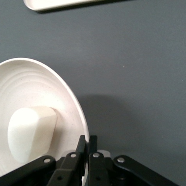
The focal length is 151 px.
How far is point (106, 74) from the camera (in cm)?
30.2
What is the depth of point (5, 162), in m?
0.204
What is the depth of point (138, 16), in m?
0.285
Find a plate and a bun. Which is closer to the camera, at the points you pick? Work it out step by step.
Plate: at (28, 85), depth ≈ 19.2 cm
Bun: at (30, 132), depth ≈ 16.2 cm
Compare the depths: 16.2 < 19.2
Closer to the camera: bun
